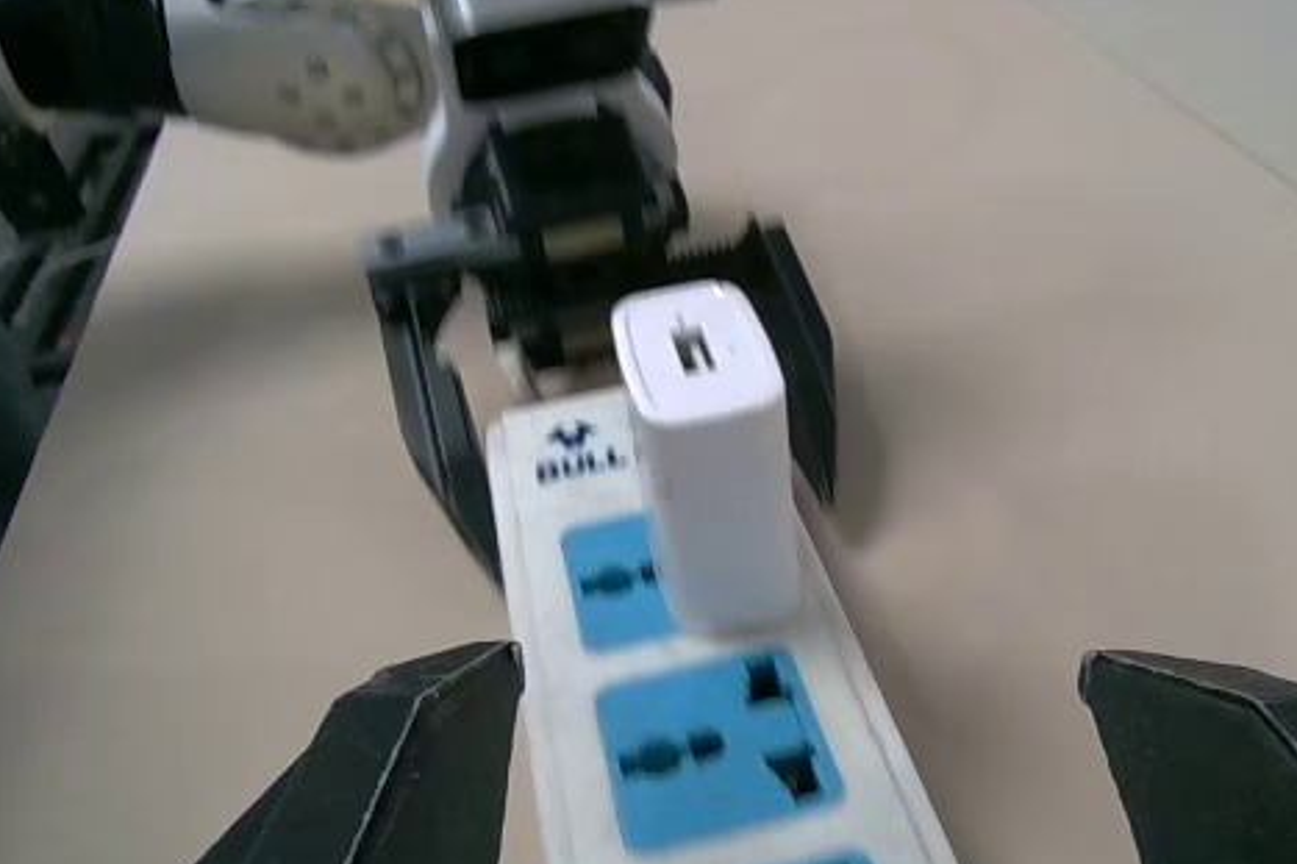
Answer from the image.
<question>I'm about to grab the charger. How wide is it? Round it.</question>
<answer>Somewhere near 2 cm.</answer>
